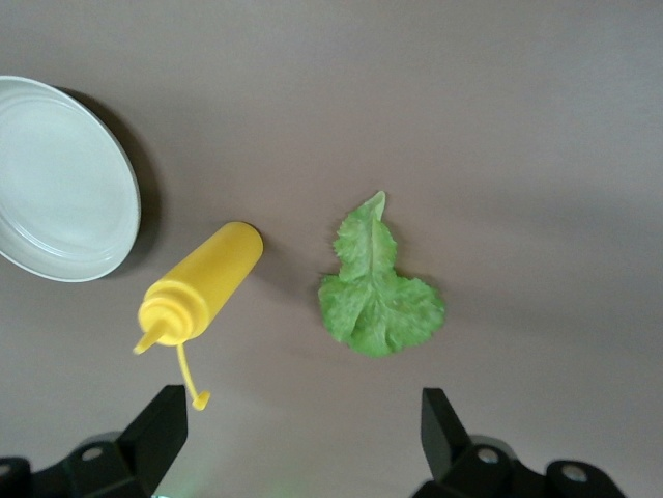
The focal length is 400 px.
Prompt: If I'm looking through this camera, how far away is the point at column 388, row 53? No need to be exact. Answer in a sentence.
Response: Seen from the camera, the point at column 388, row 53 lies at a depth of 32 cm.

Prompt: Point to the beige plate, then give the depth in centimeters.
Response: column 57, row 197, 41 cm

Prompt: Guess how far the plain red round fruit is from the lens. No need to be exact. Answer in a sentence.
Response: No plain red round fruit in view, so I can't say.

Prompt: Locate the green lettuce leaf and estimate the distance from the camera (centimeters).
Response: column 379, row 296, 39 cm

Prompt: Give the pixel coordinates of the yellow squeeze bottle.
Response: column 201, row 285

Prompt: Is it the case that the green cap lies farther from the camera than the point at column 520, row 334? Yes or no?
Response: I can't answer that: there isn't a green cap in the photo.

